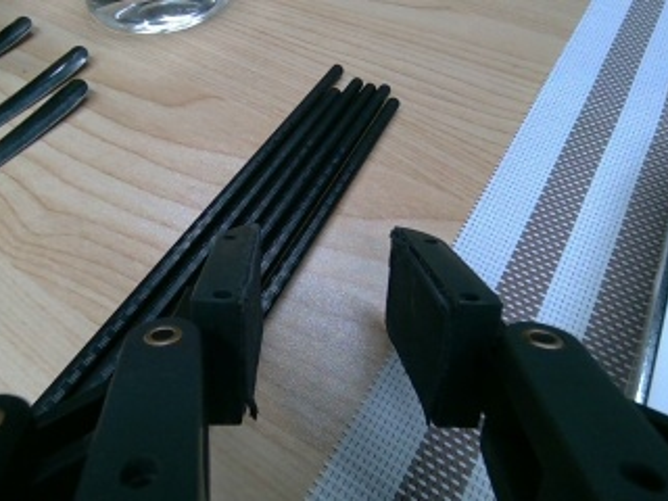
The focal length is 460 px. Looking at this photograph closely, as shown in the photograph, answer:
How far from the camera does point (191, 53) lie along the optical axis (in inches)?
6.66

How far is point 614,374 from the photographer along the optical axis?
0.11 metres

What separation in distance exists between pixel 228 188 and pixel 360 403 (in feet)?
0.23

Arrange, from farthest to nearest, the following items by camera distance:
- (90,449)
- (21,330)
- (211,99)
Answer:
(211,99)
(21,330)
(90,449)

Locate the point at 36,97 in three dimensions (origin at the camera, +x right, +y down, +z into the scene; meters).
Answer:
(-0.106, -0.055, 0.152)

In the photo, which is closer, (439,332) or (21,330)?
(439,332)

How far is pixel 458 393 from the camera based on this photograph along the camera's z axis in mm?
76

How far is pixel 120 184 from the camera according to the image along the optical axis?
13.3 cm

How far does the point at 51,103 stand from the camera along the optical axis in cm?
14.7

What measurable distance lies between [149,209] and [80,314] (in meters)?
0.04

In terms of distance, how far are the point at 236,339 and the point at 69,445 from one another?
0.03 m

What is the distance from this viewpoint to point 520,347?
6.8 cm

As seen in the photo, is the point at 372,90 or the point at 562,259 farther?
the point at 372,90

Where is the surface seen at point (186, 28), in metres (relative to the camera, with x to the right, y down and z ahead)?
(-0.060, -0.090, 0.177)

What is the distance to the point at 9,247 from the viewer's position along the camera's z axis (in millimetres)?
119

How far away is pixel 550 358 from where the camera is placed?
6.6 centimetres

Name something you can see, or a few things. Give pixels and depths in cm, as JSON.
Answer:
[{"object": "chopsticks", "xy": [266, 209], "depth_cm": 12.9}]
